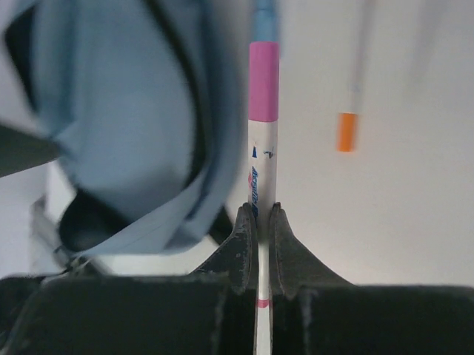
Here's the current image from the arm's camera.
further back: the pink cap @ (262, 49) or the bag @ (125, 66)	The bag
estimated width of the pink cap @ (262, 49)	1.1 cm
the pink cap @ (262, 49) span	2.9 cm
point-to-point distance the pink cap @ (262, 49)–the bag @ (125, 66)	22.5 cm
